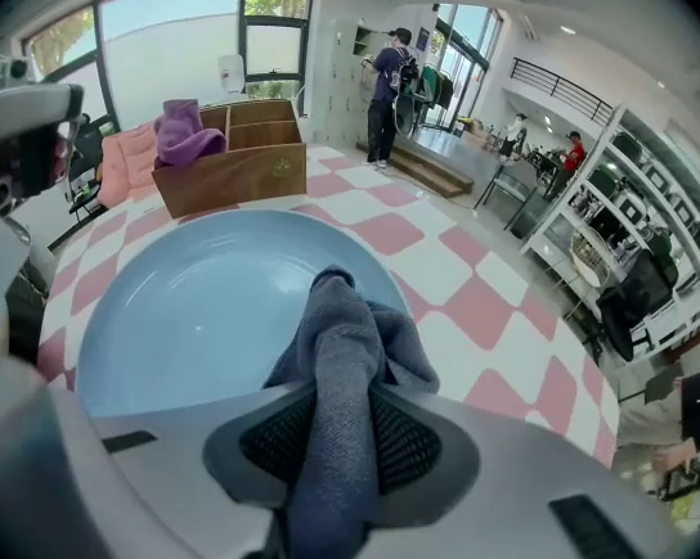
> Measure the straight-line distance from the plate at 183,310 to the point at 481,135. Report lengths in inches. No need to be exact.
Close to 283 inches.
> From this vantage point, how far off is the plate at 183,310 (inches)? No need to be exact.
It's roughly 5 inches from the lens.
> closer to camera: the point at 481,135 or the point at 402,166?
The point at 402,166 is nearer the lens.
> So how far away from us is the point at 205,152 in this picture (inches)? No need to be exact.
It's 7 inches away.
> How far from the point at 497,285 is the point at 402,166 (inches)? No need to be exact.
110 inches
> Roughly how far is the point at 205,152 from the point at 445,181 in the actual scene (inches)? No need to be exact.
It's about 108 inches.
> Is the point at 364,342 at a shallower depth than the point at 497,285?
yes
> Along the viewing direction, how far away is the point at 445,181 (inches)? No need to be exact.
Estimated at 88 inches.
